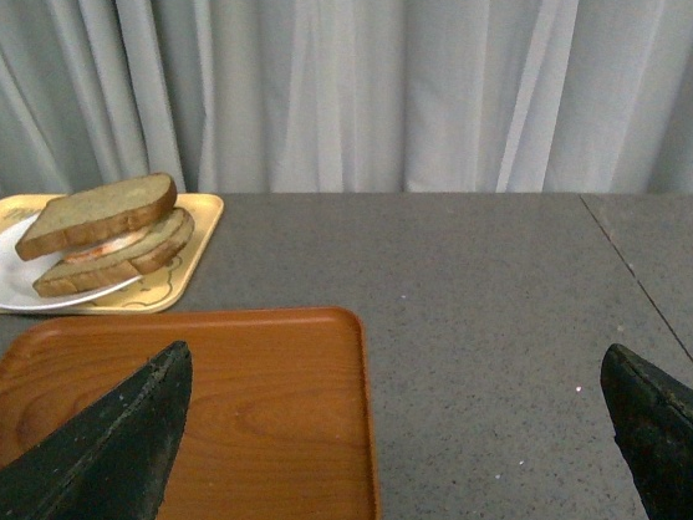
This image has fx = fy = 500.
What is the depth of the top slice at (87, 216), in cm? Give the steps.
Real size ~ 14.4 cm
Edges: (24, 234), (175, 193)
Apparent size = sqrt((175 - 24)**2 + (234 - 193)**2) = 156 px
Distance from the camera = focal length * real size / apparent size = 500 * 14.4 / 156 = 46.2 cm
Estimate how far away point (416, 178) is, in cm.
66.5
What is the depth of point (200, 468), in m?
0.341
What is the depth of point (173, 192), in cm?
50.4
